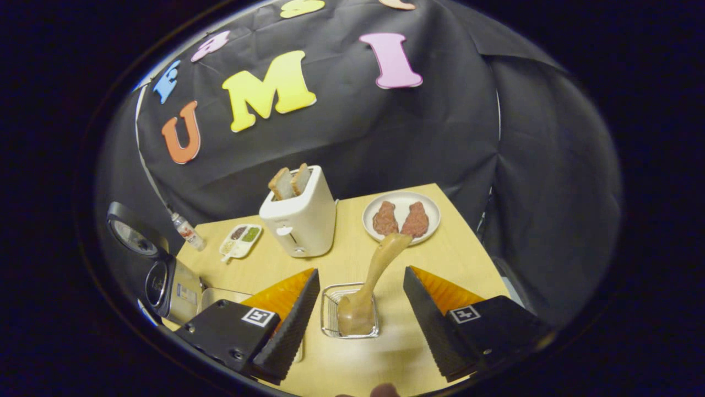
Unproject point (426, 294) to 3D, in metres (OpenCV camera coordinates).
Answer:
(0.046, 0.066, 0.092)

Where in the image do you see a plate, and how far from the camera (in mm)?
(402, 201), 501 mm

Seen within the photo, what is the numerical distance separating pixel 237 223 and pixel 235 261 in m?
0.237

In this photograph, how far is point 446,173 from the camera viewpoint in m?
0.688

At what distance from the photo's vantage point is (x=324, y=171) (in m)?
0.657

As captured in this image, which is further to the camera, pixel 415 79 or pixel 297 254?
pixel 415 79

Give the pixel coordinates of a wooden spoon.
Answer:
[381, 260]

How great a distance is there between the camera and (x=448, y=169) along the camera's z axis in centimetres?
67.6

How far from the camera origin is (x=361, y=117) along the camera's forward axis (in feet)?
1.808

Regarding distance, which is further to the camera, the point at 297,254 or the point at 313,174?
the point at 313,174

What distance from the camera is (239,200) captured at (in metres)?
0.695

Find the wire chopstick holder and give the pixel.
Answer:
[330, 309]

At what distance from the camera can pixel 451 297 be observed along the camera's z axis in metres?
0.082

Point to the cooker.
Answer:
(167, 284)

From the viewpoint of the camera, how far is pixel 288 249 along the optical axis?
1.269 feet

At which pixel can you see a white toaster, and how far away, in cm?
(301, 217), 33.6 cm

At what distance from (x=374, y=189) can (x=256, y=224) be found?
1.606 feet

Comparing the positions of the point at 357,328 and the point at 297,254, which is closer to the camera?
the point at 357,328

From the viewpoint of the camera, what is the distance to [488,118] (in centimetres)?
52.2

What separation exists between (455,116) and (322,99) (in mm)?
516

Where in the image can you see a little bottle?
(187, 231)

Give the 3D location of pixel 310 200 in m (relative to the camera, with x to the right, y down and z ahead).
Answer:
(-0.090, -0.006, 0.351)

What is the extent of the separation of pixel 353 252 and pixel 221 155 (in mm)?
690
